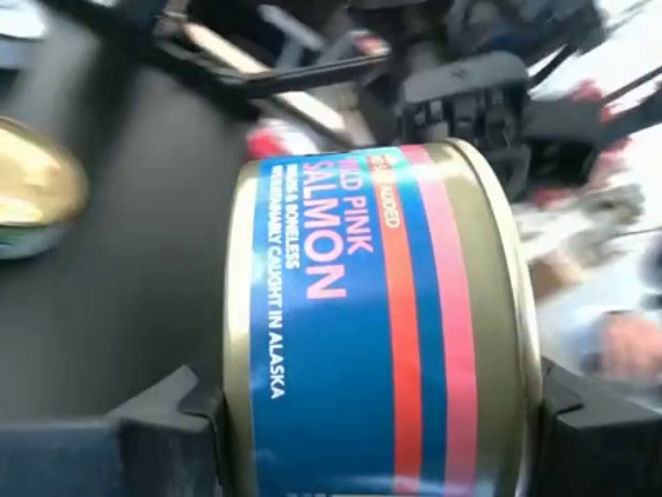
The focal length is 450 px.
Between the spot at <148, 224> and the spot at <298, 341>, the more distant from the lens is the spot at <148, 224>.
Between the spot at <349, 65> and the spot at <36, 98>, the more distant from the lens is the spot at <349, 65>.
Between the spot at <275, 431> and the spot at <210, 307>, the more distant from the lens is the spot at <210, 307>.
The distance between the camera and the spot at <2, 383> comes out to 0.205 m.
